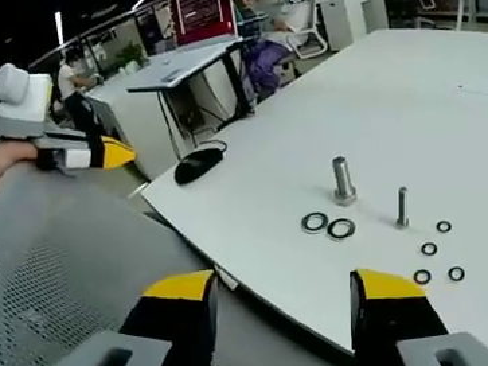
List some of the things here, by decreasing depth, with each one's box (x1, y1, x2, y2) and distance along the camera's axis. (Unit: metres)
- black computer mouse: [175, 148, 225, 186], 0.552 m
- silver metal bolt: [332, 156, 356, 206], 0.368 m
- silver metal bolt: [395, 187, 409, 229], 0.309 m

